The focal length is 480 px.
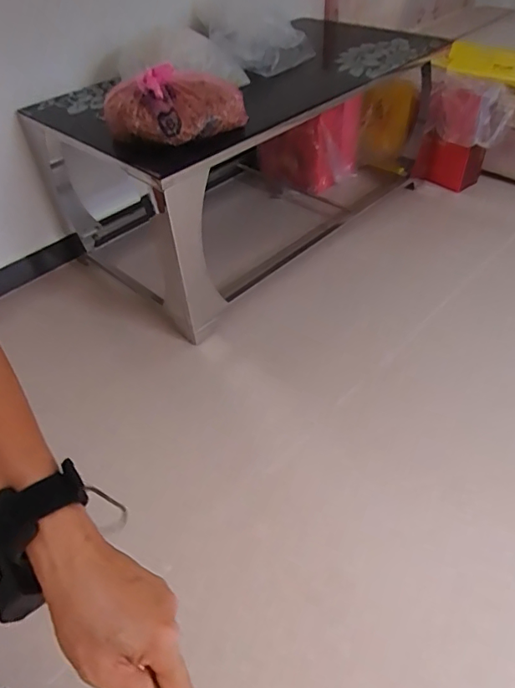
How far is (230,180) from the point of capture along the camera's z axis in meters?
1.970

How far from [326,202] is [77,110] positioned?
0.868 metres

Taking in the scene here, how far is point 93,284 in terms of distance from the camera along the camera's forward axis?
1589mm

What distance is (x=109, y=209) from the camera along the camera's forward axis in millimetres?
1652

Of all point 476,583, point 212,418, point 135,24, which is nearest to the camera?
point 476,583

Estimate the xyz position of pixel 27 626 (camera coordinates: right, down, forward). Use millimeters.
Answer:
(-449, 549, 930)

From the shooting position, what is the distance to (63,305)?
156.2 cm

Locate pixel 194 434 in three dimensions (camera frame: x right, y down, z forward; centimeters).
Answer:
(-16.4, 23.5, 123.8)

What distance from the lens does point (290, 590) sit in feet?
3.079

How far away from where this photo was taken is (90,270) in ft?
5.287

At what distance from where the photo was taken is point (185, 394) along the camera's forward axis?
1.318m

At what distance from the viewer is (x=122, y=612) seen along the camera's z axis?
0.277m

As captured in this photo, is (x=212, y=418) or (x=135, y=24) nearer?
(x=212, y=418)

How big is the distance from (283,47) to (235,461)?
1.267m

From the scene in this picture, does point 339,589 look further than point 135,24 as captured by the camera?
No

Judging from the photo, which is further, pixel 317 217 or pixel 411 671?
pixel 317 217

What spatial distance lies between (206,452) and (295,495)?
0.826ft

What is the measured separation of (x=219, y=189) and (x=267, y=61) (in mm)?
687

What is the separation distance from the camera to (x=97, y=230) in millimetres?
1686

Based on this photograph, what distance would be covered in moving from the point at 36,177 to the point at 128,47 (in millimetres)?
497

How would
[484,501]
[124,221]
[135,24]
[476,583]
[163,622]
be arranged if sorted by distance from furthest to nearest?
[124,221]
[135,24]
[484,501]
[476,583]
[163,622]

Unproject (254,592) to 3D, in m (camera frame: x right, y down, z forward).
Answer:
(-0.006, 0.486, 0.936)

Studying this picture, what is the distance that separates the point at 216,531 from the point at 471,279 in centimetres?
121.5
